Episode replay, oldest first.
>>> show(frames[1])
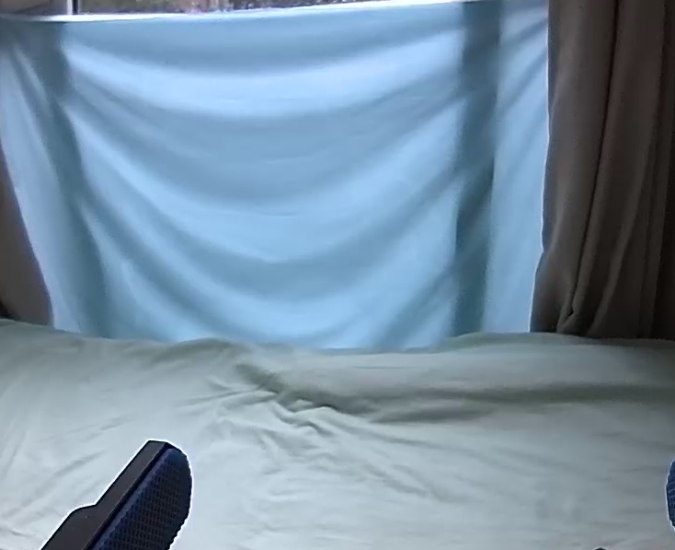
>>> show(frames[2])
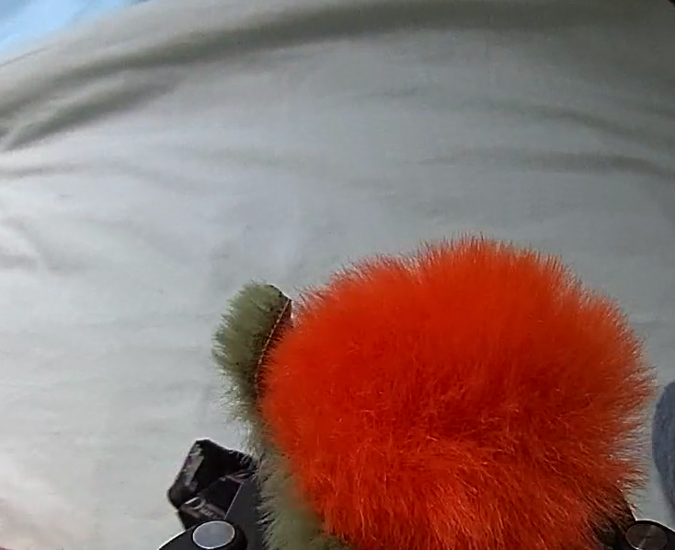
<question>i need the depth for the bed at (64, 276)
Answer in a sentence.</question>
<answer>From the viewpoint of this photo, the bed at (64, 276) is 35.8 centimeters away.</answer>
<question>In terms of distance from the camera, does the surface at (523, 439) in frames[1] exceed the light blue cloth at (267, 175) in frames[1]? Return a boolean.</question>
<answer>false</answer>
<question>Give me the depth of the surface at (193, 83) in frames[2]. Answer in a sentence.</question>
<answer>The distance between the lens and the surface at (193, 83) in frames[2] is 43.5 centimeters.</answer>
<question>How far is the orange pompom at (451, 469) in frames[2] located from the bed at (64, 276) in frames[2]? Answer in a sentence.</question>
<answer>The straight-line distance between the orange pompom at (451, 469) in frames[2] and the bed at (64, 276) in frames[2] is 35.6 centimeters.</answer>
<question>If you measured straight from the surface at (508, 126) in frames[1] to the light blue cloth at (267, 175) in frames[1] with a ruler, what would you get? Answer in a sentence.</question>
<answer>The Euclidean distance from the surface at (508, 126) in frames[1] to the light blue cloth at (267, 175) in frames[1] measures 48.9 centimeters.</answer>
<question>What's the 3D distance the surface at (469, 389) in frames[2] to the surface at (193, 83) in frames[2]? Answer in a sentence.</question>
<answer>The Euclidean distance from the surface at (469, 389) in frames[2] to the surface at (193, 83) in frames[2] measures 42.5 centimeters.</answer>
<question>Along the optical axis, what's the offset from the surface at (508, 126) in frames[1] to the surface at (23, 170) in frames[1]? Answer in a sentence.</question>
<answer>The range offset of the surface at (23, 170) in frames[1] beyond the surface at (508, 126) in frames[1] is 16.8 centimeters.</answer>
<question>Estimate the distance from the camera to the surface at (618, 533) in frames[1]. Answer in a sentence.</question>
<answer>The estimated depth of the surface at (618, 533) in frames[1] from the camera is 61.2 centimeters.</answer>
